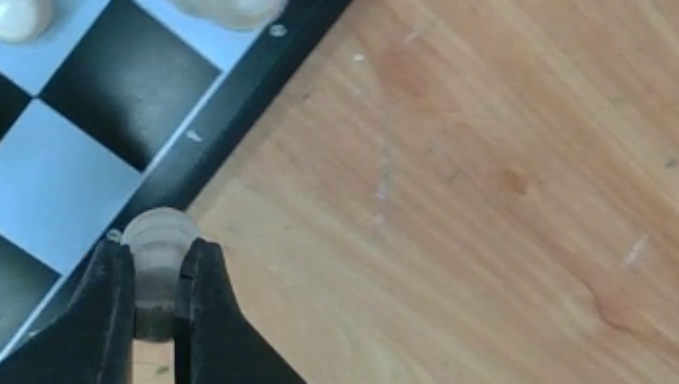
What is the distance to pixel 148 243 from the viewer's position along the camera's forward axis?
0.464 feet

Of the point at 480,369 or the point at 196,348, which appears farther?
the point at 480,369

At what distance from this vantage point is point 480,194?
253 millimetres

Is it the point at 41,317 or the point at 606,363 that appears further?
the point at 606,363

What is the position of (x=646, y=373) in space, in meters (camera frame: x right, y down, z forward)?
(0.099, 0.059, 0.296)

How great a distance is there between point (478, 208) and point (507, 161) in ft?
0.052

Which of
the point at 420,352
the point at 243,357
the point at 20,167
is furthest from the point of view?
the point at 420,352

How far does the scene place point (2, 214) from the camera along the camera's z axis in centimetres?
18.8

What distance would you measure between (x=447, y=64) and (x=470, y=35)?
0.010 m

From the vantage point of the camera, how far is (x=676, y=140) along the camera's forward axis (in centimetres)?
27.2

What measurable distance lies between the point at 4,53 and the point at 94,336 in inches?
4.18

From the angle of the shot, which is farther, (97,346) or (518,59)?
(518,59)

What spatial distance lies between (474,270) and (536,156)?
0.038 meters

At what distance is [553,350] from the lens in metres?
0.280

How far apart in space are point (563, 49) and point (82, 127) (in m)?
0.139

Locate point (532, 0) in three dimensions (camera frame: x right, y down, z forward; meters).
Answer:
(0.052, -0.053, 0.241)

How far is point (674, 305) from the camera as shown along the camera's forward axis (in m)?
0.292

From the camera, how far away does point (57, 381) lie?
0.081 m

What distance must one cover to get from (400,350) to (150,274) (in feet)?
0.489

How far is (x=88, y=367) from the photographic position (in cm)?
8.6

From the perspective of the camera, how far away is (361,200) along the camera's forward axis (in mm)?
240

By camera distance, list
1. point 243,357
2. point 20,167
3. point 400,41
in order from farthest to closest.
point 400,41 > point 20,167 > point 243,357

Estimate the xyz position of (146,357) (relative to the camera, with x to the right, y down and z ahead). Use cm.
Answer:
(-2.1, 1.8, 9.0)
